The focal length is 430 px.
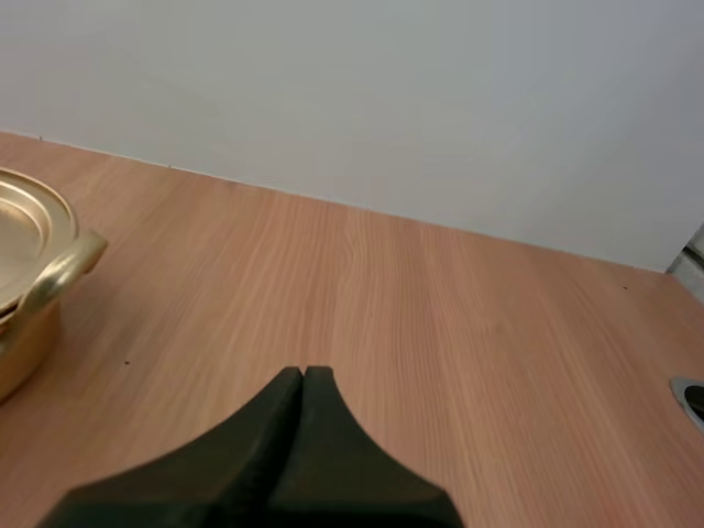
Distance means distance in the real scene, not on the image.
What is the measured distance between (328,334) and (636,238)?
408mm

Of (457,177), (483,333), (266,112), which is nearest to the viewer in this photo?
(483,333)

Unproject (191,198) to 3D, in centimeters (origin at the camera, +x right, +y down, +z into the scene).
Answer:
(-16.4, -7.0, 42.8)

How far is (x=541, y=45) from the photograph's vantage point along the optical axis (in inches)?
15.17

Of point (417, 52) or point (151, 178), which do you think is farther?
point (151, 178)

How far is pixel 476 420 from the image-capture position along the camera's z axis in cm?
28.2

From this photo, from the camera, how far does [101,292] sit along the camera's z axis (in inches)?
11.86

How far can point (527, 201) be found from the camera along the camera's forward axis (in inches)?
18.84

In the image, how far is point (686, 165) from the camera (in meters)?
0.45

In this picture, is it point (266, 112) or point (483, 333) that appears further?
point (266, 112)

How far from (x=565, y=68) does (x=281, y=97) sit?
0.896 ft

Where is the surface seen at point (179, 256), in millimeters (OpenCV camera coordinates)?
(-145, -10, 352)

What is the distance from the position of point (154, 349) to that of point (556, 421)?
10.84 inches

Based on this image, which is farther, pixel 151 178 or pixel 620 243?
pixel 620 243

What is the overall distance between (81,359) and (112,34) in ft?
1.02

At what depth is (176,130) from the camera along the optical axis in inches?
17.52

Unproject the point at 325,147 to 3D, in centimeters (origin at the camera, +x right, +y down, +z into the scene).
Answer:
(-3.1, -12.7, 45.0)

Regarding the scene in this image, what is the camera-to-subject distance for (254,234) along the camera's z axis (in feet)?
1.32

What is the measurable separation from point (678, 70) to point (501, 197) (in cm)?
19.1

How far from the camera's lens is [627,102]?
1.351 feet

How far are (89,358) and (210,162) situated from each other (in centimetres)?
26.9

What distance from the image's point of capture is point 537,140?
1.433 feet

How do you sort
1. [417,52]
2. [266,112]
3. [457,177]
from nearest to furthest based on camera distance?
[417,52] → [266,112] → [457,177]
